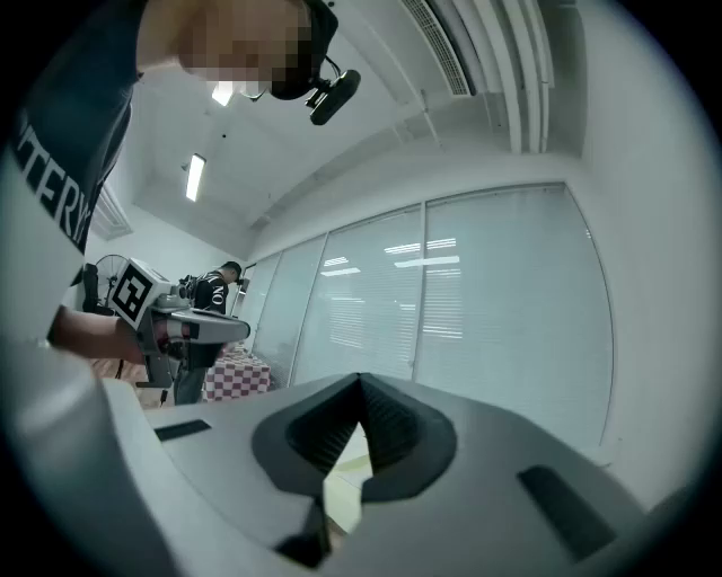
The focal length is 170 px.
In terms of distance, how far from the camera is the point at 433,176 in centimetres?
130.8

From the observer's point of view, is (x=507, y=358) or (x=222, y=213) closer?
(x=507, y=358)

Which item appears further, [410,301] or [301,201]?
[301,201]

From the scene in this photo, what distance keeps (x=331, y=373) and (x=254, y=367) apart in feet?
2.484

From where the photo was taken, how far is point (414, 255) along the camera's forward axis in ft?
3.746

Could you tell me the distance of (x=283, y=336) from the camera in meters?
1.588

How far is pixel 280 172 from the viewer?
7.200 ft

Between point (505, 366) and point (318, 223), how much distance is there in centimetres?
219.1

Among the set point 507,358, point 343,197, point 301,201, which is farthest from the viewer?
point 301,201

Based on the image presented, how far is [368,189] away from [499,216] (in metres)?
1.340

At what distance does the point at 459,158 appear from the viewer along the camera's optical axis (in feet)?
4.013

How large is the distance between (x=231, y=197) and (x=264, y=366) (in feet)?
10.467

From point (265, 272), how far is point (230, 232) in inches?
65.45

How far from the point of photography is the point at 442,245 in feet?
3.456

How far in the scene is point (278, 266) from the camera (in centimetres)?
223.4

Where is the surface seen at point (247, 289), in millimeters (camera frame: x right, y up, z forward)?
(-1989, -23, 2630)

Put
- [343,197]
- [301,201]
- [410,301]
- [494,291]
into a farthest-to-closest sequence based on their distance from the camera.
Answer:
[301,201] → [343,197] → [410,301] → [494,291]

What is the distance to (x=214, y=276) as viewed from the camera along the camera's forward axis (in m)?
1.123

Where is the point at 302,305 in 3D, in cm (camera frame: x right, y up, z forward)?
(-57.4, -17.7, 158.8)

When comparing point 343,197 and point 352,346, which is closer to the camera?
point 352,346

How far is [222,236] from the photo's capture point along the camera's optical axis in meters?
2.839

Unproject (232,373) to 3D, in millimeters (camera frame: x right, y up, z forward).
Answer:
(-1076, -716, 1127)

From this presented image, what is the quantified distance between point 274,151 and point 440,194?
91.49 inches
